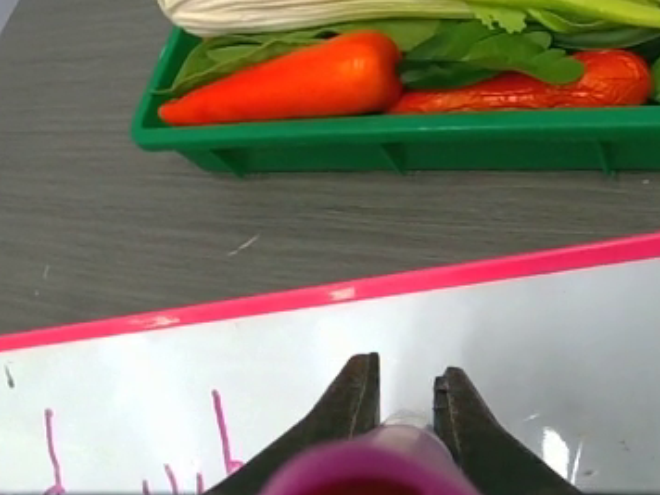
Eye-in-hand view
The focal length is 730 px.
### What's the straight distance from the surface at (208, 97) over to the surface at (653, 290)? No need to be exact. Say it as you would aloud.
Three hundred forty-five millimetres.

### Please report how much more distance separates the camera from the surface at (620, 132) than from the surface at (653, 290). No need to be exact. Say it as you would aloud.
One hundred sixty-three millimetres.

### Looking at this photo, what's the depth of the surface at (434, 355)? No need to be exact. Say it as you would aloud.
One hundred eighty-three millimetres.

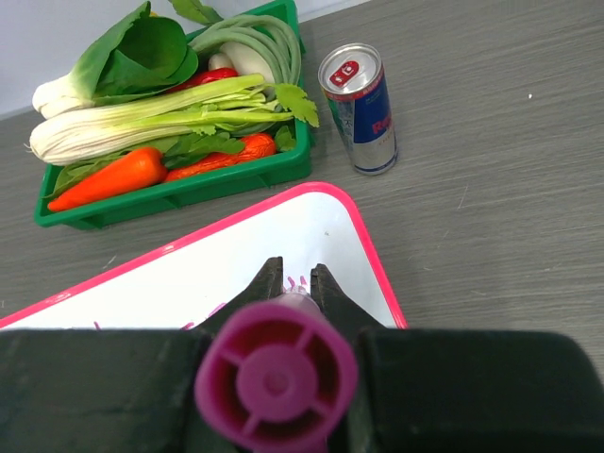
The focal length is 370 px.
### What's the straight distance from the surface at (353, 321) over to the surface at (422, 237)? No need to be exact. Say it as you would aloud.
Two hundred ninety-three millimetres.

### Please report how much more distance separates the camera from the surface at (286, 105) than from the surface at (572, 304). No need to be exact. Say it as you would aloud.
Seventy-four millimetres.

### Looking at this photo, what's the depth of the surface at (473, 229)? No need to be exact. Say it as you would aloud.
Three hundred forty-eight millimetres.

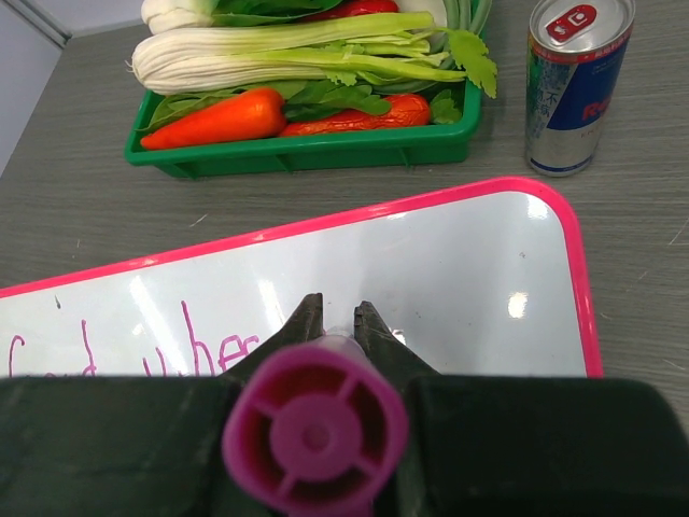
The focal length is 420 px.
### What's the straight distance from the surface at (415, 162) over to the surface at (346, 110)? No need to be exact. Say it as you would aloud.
Seventy-six millimetres.

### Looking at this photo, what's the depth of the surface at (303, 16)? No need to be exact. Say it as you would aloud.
Three hundred sixty-one millimetres.

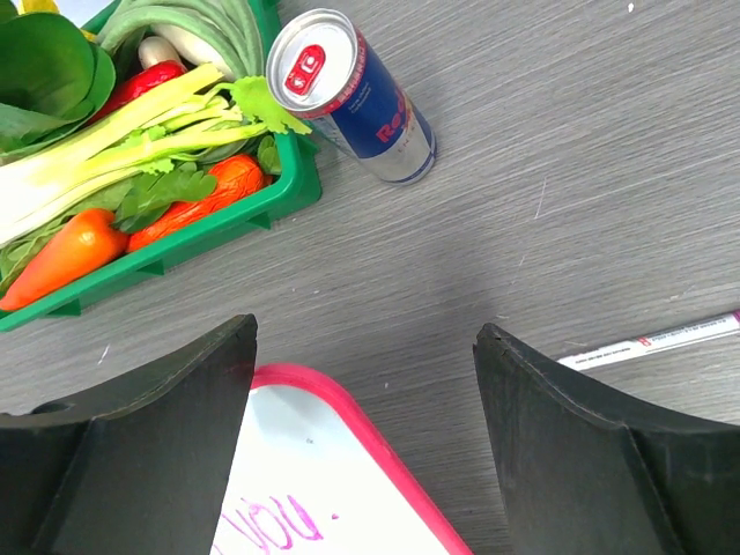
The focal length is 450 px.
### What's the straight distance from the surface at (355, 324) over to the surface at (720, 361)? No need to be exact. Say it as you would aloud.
Two hundred twenty-six millimetres.

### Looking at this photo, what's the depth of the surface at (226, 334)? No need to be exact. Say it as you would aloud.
One hundred twenty-seven millimetres.

